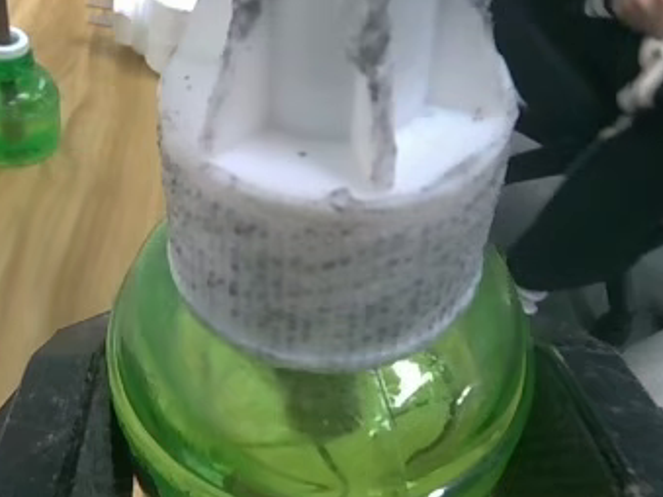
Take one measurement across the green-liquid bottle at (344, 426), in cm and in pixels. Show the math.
True size ≈ 3.8 cm
Opposite edges: (117, 410), (517, 439)
Size in the image = sqrt((517 - 117)^2 + (439 - 410)^2) = 401 px
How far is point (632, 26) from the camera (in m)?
0.898
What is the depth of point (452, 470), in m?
0.070
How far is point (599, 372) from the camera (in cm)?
7.2
